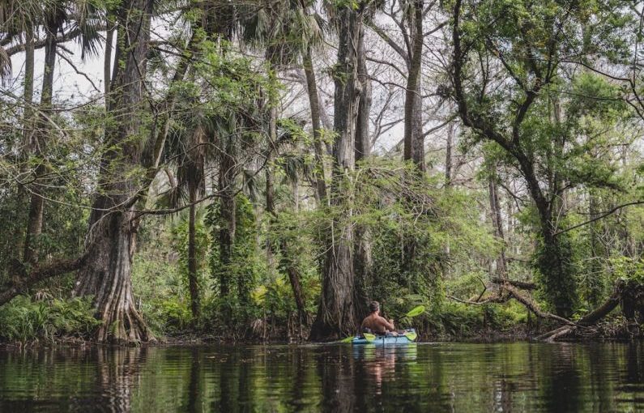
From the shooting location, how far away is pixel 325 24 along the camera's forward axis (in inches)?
791

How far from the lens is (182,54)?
46.1 ft

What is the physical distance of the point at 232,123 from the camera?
18906 mm

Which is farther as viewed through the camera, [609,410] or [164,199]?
[164,199]

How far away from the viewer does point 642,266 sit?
14898mm

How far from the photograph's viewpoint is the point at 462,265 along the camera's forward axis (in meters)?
21.1

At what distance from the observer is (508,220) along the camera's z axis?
42875 mm

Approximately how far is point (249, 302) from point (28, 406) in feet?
52.3

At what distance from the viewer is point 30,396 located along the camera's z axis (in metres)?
5.79

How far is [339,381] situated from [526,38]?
13222 millimetres

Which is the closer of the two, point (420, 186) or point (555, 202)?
point (420, 186)

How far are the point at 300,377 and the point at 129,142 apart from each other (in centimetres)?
1052

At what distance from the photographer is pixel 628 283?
15.4 m

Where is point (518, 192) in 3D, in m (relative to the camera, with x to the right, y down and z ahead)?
(10.57, -0.76, 36.16)

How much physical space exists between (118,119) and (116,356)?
19.6 ft

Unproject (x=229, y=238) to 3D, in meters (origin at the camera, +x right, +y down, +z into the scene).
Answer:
(-2.99, 1.04, 21.73)

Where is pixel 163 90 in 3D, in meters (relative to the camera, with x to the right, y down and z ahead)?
(-3.26, -2.39, 13.78)

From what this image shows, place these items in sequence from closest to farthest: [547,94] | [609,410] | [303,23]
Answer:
[609,410] < [303,23] < [547,94]

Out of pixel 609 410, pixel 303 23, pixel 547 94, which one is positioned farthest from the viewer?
pixel 547 94

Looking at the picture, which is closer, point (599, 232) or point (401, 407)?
point (401, 407)

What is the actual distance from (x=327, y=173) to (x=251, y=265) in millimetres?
3986

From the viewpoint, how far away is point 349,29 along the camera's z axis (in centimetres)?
1884

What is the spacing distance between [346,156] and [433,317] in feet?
19.9
